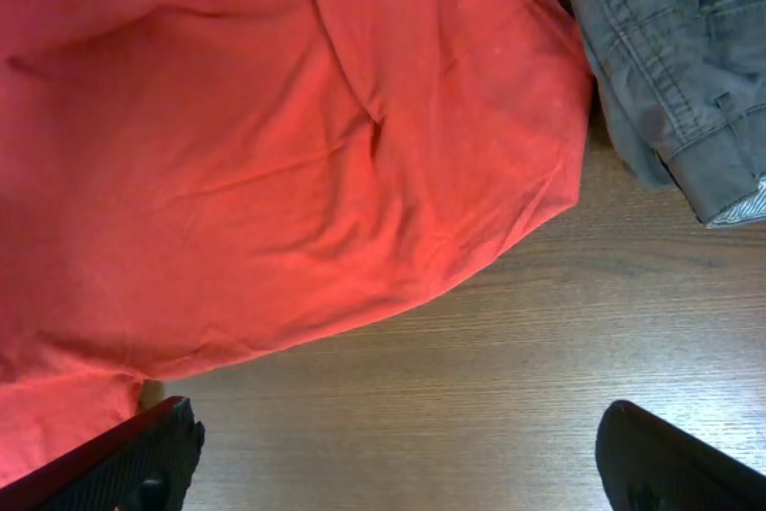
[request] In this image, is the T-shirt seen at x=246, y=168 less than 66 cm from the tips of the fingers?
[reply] yes
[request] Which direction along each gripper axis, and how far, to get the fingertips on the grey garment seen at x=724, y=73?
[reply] 16.0 cm to the right, 5.9 cm up and 17.0 cm forward
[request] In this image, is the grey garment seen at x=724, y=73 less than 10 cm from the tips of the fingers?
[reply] no
